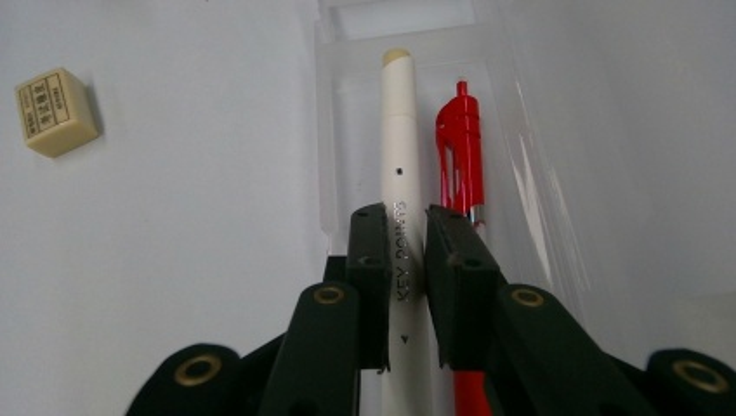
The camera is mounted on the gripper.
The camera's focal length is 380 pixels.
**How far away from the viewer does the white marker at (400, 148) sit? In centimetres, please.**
9.7

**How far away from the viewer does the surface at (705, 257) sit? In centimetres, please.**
12.4

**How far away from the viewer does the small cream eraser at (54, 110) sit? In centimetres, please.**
15.5

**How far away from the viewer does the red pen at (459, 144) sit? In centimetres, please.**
13.4

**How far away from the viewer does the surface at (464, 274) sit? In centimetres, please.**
6.8

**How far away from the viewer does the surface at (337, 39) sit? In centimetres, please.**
17.1

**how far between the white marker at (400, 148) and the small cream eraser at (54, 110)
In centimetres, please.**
15.1

